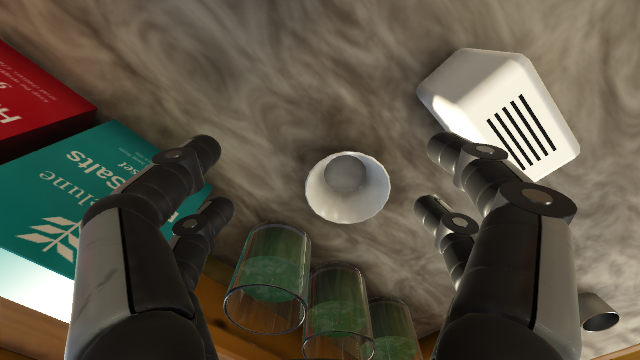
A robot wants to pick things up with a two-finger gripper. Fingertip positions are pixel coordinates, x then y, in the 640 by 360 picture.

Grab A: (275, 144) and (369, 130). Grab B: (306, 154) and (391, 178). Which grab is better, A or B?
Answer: B

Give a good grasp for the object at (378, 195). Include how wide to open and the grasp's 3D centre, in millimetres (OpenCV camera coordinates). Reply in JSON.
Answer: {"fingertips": [[302, 180], [388, 168]], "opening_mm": 90, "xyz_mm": [26, -6, 264]}

